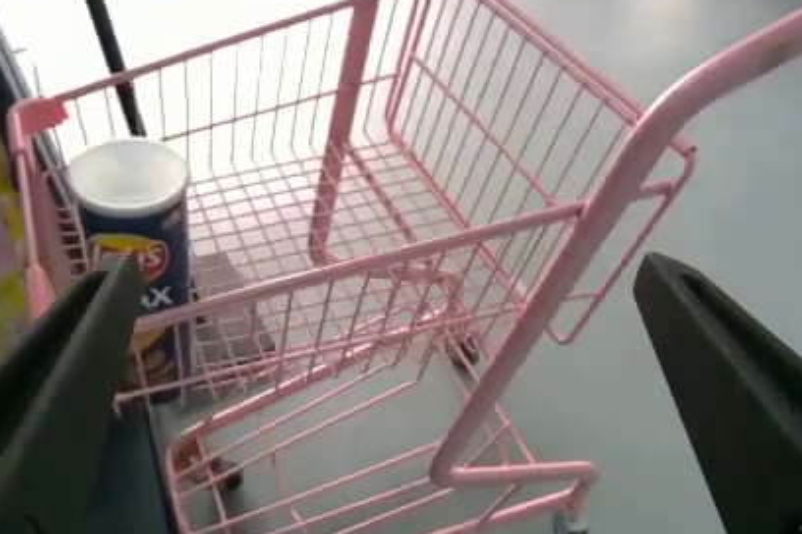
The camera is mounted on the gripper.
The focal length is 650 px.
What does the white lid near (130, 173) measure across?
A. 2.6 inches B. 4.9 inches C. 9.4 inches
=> A.
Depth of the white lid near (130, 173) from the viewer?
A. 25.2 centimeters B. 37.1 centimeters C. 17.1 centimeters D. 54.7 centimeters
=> B.
